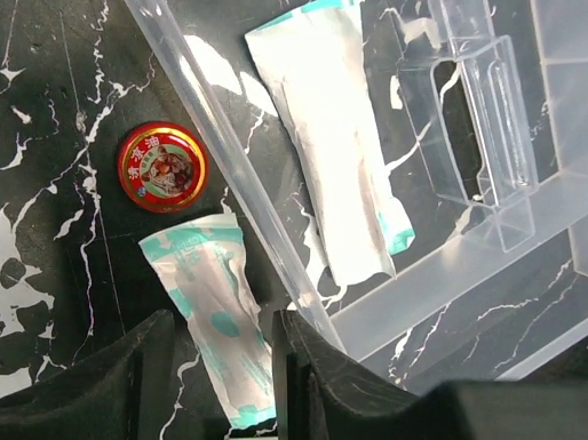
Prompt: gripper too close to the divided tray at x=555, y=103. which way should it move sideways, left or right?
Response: Left.

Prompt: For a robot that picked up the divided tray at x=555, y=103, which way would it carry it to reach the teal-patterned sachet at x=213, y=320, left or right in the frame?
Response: Left.

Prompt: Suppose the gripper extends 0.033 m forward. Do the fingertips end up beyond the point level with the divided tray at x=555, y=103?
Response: No.

